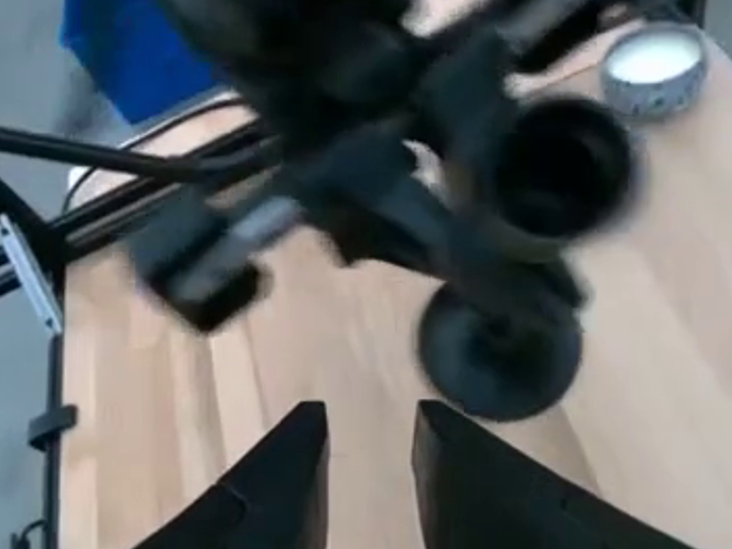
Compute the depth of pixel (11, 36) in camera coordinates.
approximately 357.8 cm

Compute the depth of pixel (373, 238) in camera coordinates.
approximately 21.1 cm

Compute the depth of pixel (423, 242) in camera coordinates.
approximately 19.2 cm

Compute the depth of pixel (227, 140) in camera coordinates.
approximately 84.3 cm

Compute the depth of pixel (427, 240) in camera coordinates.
approximately 19.2 cm

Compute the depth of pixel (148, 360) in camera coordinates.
approximately 69.9 cm

